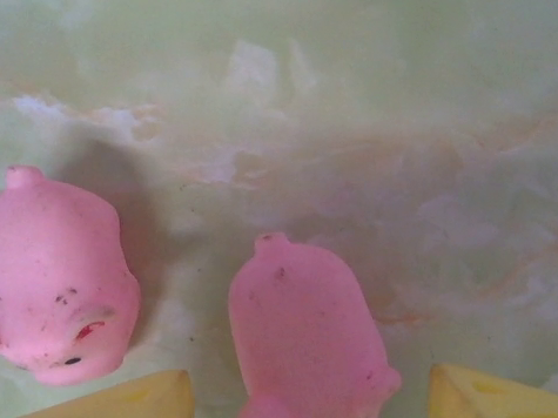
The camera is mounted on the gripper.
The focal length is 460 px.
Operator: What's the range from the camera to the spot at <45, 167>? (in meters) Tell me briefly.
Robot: The depth is 0.124m.
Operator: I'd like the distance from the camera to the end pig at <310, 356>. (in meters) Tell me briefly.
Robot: Depth: 0.088m.
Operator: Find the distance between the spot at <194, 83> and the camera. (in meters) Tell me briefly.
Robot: Its depth is about 0.121m.
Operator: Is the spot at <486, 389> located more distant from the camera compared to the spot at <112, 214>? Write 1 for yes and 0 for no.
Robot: 0
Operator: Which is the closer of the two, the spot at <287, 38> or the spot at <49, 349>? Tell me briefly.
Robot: The spot at <49, 349>, I think.
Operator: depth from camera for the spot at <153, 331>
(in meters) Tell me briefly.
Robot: It's 0.118m away.
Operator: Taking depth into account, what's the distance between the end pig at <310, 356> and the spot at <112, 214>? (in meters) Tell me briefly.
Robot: My estimate is 0.057m.
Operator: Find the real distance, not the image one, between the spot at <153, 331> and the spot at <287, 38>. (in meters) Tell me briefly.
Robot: About 0.083m, straight-line.
